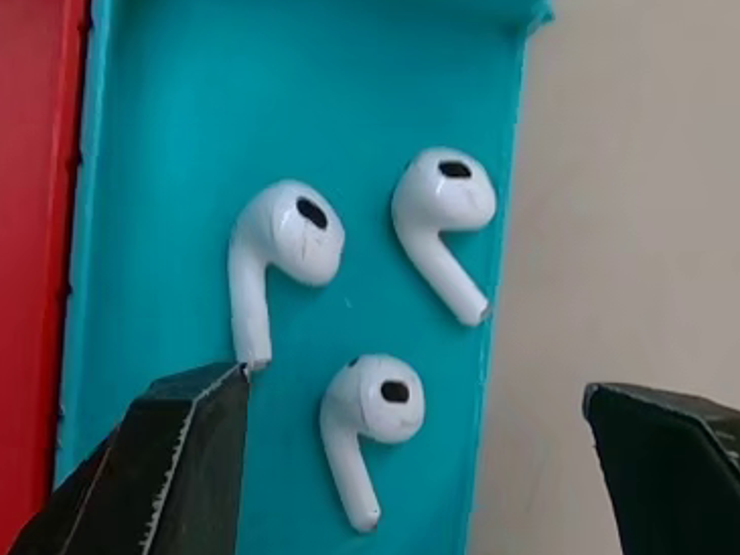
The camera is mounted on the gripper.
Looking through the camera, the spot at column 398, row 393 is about 14.0 cm away.
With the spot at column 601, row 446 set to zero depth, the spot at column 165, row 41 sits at 2.7 cm.
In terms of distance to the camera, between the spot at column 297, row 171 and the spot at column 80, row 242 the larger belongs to the spot at column 297, row 171.
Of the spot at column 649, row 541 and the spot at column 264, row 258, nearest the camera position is the spot at column 649, row 541.
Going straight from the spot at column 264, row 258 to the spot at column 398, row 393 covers 3.3 cm.
